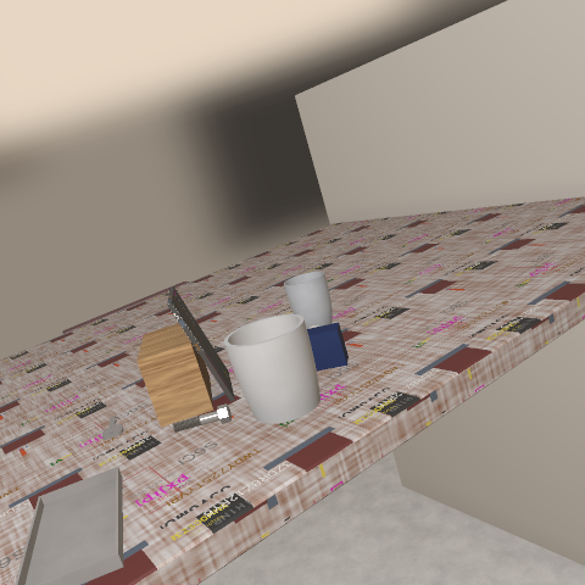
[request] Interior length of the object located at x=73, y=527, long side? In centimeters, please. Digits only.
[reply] 13.0
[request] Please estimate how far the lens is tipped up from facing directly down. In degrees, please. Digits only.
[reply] 77
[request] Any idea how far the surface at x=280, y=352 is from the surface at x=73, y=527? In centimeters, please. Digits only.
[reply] 22.0
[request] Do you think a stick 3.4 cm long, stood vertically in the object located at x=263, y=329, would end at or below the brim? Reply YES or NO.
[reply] YES.
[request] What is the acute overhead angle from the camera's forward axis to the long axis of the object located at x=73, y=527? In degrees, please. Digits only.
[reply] 14
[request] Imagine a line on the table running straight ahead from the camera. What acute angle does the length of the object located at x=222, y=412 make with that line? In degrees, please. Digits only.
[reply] 90
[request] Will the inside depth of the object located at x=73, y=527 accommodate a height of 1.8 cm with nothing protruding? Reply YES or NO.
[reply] NO.
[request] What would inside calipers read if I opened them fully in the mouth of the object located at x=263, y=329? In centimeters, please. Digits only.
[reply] 7.0
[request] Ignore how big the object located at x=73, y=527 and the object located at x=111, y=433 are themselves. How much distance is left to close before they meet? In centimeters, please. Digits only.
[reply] 9.9
